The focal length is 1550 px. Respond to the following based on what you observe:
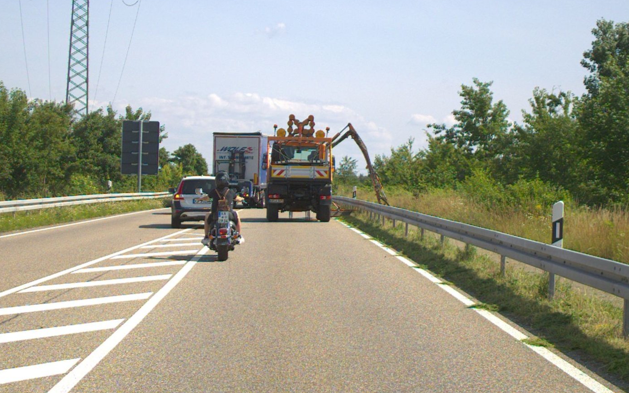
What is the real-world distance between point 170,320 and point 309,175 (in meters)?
37.3

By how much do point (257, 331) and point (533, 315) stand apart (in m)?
3.37

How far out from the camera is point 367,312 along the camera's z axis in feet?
57.4

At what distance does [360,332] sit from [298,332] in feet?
2.00

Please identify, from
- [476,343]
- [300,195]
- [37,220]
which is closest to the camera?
[476,343]

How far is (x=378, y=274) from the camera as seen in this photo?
24276mm

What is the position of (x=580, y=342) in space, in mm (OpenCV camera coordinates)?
(2420, 1323, 14165)

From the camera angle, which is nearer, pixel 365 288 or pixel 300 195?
pixel 365 288

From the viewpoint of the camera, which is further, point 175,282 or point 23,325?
point 175,282

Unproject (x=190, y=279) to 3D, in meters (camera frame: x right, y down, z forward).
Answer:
(-1.77, 1.19, 22.18)

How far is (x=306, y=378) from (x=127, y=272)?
40.6 ft

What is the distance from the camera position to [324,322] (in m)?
16.2

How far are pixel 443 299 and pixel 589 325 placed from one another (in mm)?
4356

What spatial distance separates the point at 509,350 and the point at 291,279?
9.00 meters

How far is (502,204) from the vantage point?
50125 millimetres

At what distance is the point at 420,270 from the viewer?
2534 cm

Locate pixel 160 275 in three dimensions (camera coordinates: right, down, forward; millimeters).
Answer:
(-2284, 1162, 22852)

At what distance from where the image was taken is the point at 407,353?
43.8 ft

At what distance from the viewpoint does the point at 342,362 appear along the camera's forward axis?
501 inches

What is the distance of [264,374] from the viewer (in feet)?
38.9

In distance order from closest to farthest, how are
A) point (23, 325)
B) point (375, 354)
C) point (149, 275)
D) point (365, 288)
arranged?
1. point (375, 354)
2. point (23, 325)
3. point (365, 288)
4. point (149, 275)

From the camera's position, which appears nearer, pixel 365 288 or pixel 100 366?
pixel 100 366

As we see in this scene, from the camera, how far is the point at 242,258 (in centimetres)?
2772
